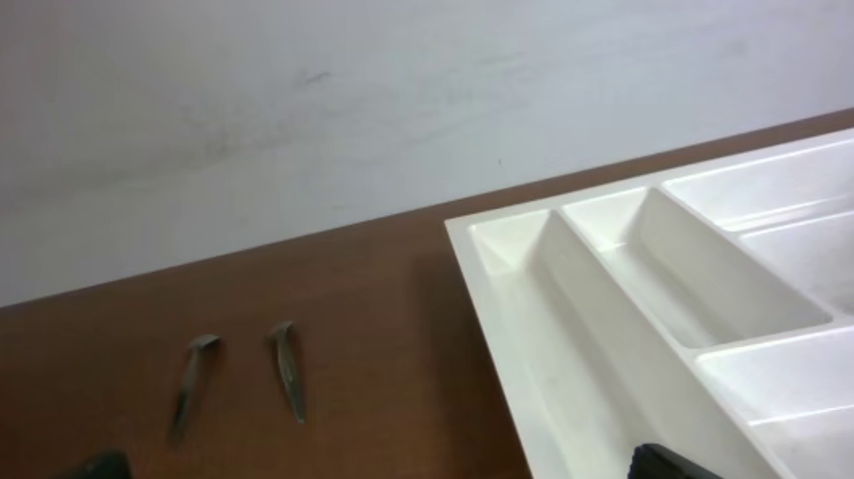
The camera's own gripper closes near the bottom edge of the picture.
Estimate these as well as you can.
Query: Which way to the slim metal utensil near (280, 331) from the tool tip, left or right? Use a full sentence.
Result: Relative to my fingers, the slim metal utensil near (280, 331) is on my left.
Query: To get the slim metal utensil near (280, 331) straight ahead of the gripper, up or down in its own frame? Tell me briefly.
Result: Move the gripper down.
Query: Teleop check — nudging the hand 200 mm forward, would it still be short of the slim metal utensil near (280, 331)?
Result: Yes
